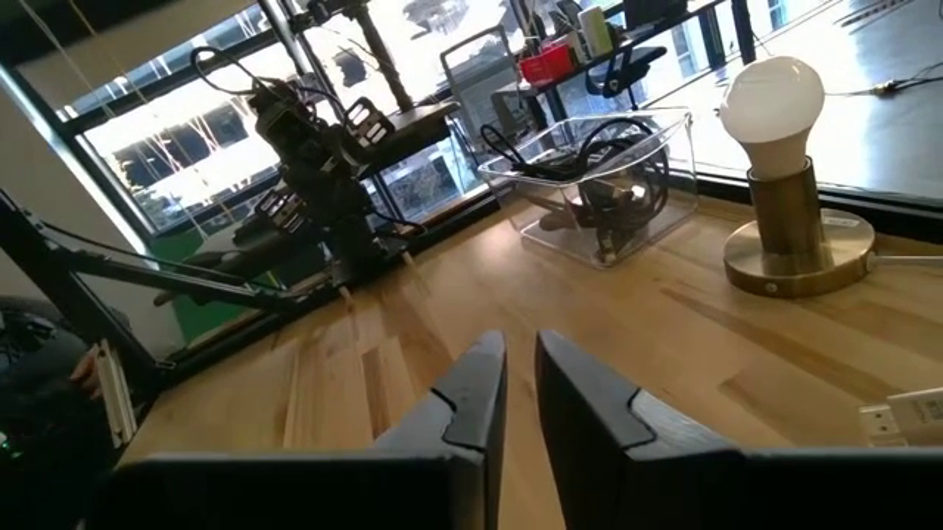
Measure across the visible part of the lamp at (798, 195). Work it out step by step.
Physical span: about 15.4 cm
Opposite edges: (794, 59), (801, 296)
Apparent span = sqrt((801 - 794)^2 + (296 - 59)^2) = 237 px
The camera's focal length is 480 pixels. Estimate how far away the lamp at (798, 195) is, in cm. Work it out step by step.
Depth = focal length * physical span / apparent span = 480 * 15.4 / 237 = 31.2 cm
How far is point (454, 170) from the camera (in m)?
3.355
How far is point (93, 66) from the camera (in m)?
2.825
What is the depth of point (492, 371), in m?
0.082
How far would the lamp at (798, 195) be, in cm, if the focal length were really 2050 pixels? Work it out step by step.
Depth = focal length * physical span / apparent span = 2050 * 15.4 / 237 = 133.2 cm
